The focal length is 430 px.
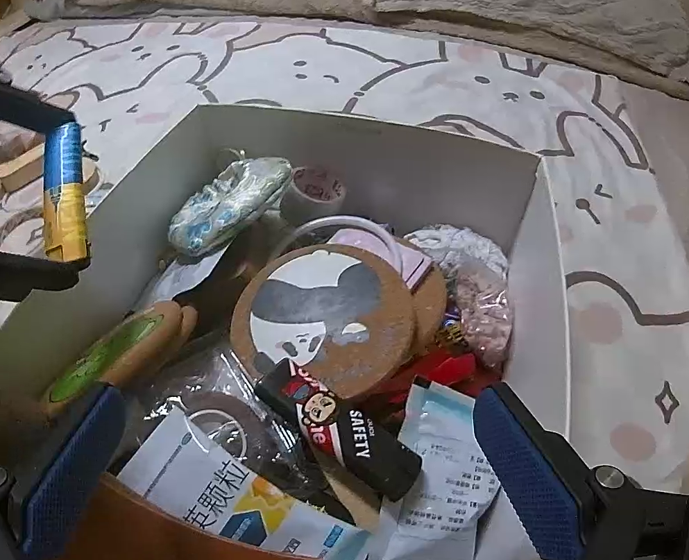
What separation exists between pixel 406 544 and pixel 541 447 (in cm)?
11.3

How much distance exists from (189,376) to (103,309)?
0.355ft

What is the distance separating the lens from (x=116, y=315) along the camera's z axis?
0.257m

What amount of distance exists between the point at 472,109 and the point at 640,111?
0.301m

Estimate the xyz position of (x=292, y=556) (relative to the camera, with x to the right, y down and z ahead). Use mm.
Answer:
(-16, 98, 128)

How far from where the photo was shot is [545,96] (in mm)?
535

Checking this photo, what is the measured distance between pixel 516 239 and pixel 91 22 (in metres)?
1.004

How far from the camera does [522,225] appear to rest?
292 millimetres

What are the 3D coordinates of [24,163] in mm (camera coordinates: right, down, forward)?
(-381, -139, 396)

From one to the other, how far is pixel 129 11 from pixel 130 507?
3.312 feet

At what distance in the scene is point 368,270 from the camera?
23.0cm

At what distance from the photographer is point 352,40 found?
62.6cm

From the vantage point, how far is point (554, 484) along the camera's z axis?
73mm

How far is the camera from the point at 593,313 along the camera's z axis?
314 millimetres

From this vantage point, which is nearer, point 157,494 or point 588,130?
point 157,494

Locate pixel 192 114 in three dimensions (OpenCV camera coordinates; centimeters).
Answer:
(-11.2, -12.5, 29.1)

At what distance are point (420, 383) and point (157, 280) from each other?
198mm

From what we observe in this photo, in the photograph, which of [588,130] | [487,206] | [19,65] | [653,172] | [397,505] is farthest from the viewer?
[19,65]

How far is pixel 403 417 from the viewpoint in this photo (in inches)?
7.90

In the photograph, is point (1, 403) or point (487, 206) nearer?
point (1, 403)

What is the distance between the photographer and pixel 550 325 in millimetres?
195

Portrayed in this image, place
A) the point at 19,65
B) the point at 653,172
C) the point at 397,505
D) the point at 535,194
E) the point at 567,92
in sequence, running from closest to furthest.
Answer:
the point at 397,505, the point at 535,194, the point at 653,172, the point at 567,92, the point at 19,65

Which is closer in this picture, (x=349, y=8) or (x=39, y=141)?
(x=39, y=141)
